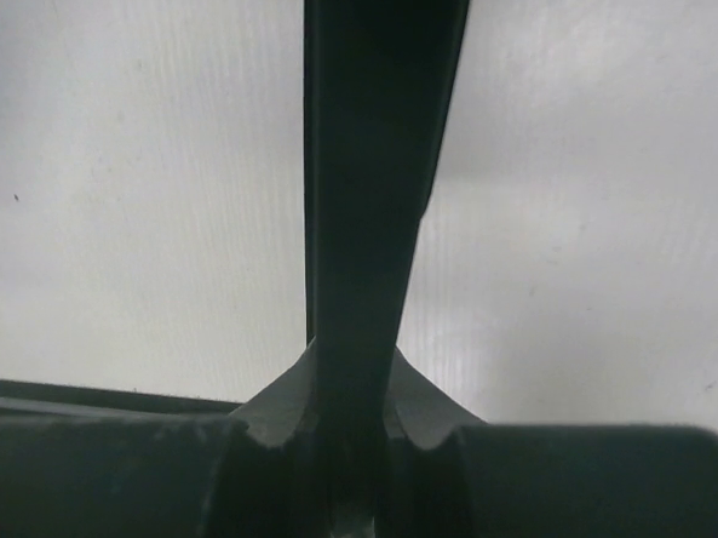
Distance from camera: which is greater, the spot at pixel (x=302, y=27) or the spot at pixel (x=258, y=250)?
spot at pixel (x=258, y=250)

Say which is more distant from the camera: the spot at pixel (x=296, y=93) or the spot at pixel (x=299, y=343).
spot at pixel (x=299, y=343)

Estimate the camera's range to the spot at pixel (x=3, y=164). (in inches) Roughly is fine.
9

